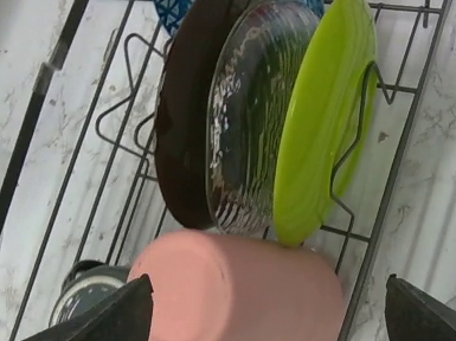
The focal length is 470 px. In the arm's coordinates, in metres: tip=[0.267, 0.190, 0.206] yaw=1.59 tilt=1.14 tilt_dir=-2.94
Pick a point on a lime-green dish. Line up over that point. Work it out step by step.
Lime-green dish: at (325, 105)
Going straight down, the gripper lands at: (376, 316)
Error right in the picture: about 0.006 m, after correcting for the viewing angle (in raw pixels, the point is left of the landing spot)
Error up in the picture: about 0.093 m
Picture right, in the arm's axes = (cos(yaw), sin(yaw)) = (cos(1.59), sin(1.59)) = (-0.019, 1.000)
Picture up, in the arm's axes = (-sin(yaw), cos(yaw)) = (-1.000, -0.019)
Move = error right * picture right + error up * picture up = 0.006 * (-0.019, 1.000) + 0.093 * (-1.000, -0.019) = (-0.093, 0.004) m
Target = tip + move = (0.267, 0.190) + (-0.093, 0.004) = (0.174, 0.194) m
Distance to move = sqrt((-0.093)^2 + 0.004^2) = 0.093 m
Lined up before moving (within 0.02 m)? 0.093 >= 0.02, so no
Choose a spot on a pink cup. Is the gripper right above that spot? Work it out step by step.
Pink cup: at (243, 302)
Going straight down, the gripper lands at: (376, 316)
Error right in the picture: about -0.032 m
Error up in the picture: about 0.001 m
Picture right, in the arm's axes = (cos(yaw), sin(yaw)) = (cos(1.59), sin(1.59)) = (-0.019, 1.000)
Picture up, in the arm's axes = (-sin(yaw), cos(yaw)) = (-1.000, -0.019)
Move = error right * picture right + error up * picture up = -0.032 * (-0.019, 1.000) + 0.001 * (-1.000, -0.019) = (0.000, -0.032) m
Target = tip + move = (0.267, 0.190) + (0.000, -0.032) = (0.267, 0.158) m
Distance to move = sqrt(0.000^2 + (-0.032)^2) = 0.032 m
Lined up (within 0.02 m)? 0.032 >= 0.02, so no
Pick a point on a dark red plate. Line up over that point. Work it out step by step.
Dark red plate: at (209, 23)
Going straight down, the gripper lands at: (376, 316)
Error right in the picture: about -0.047 m
Error up in the picture: about 0.141 m
Picture right, in the arm's axes = (cos(yaw), sin(yaw)) = (cos(1.59), sin(1.59)) = (-0.019, 1.000)
Picture up, in the arm's axes = (-sin(yaw), cos(yaw)) = (-1.000, -0.019)
Move = error right * picture right + error up * picture up = -0.047 * (-0.019, 1.000) + 0.141 * (-1.000, -0.019) = (-0.140, -0.050) m
Target = tip + move = (0.267, 0.190) + (-0.140, -0.050) = (0.127, 0.140) m
Distance to move = sqrt((-0.140)^2 + (-0.050)^2) = 0.149 m
Lined up before moving (within 0.02 m)? 0.149 >= 0.02, so no
